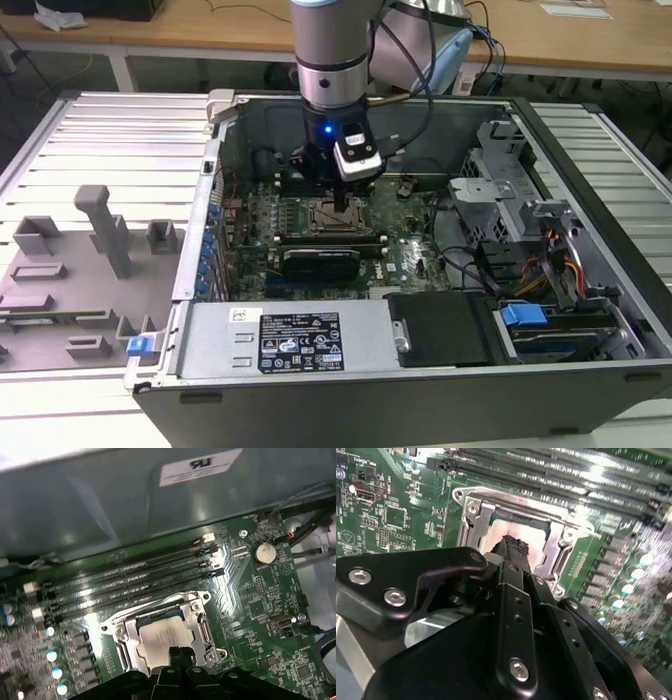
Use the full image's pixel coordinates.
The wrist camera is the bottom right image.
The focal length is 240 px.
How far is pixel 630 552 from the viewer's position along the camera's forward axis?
0.589 feet

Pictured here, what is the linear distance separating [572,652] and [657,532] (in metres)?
0.135

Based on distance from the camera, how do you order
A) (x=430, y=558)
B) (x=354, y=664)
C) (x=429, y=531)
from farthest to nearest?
1. (x=429, y=531)
2. (x=430, y=558)
3. (x=354, y=664)

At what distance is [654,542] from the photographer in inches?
6.85

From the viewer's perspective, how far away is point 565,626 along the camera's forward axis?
0.093 metres

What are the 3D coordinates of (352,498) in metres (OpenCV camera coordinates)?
(-0.114, -0.056, 0.175)

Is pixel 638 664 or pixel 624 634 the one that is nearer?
pixel 638 664

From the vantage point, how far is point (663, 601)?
0.197 m

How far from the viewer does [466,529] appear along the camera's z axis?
0.173 meters

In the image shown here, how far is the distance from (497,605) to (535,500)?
0.099 metres

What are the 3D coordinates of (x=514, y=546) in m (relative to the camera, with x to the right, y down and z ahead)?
(0.006, -0.017, 0.154)

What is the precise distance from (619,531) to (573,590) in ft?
0.189

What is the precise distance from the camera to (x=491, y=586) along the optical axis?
0.113m

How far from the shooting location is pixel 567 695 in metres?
0.071

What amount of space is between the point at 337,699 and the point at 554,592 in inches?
6.63

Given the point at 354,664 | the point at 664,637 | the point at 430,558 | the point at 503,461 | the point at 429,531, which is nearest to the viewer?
the point at 354,664

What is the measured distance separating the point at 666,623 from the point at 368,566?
0.228 meters

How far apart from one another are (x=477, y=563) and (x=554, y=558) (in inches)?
3.41

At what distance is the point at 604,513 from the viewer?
0.544ft

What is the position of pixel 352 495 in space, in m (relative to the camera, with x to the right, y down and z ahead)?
(-0.113, -0.059, 0.174)

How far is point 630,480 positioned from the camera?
152 mm

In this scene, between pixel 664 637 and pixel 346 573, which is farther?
pixel 664 637

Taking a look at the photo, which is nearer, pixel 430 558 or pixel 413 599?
pixel 413 599
